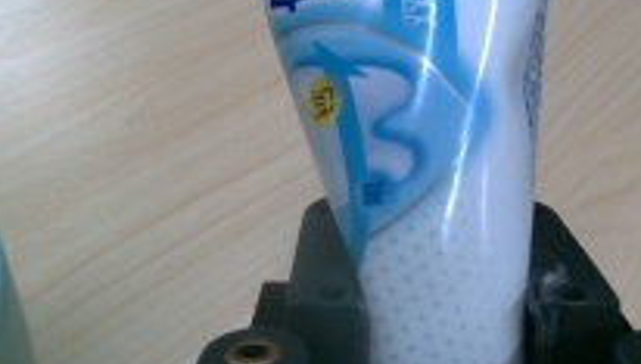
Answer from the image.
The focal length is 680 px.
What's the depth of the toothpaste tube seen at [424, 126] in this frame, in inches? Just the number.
3.1
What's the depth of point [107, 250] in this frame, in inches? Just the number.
10.3
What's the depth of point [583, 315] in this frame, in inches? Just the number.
3.0
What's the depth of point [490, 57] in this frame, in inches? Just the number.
3.1
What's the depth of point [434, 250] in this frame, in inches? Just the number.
3.2
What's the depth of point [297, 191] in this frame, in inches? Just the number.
11.5
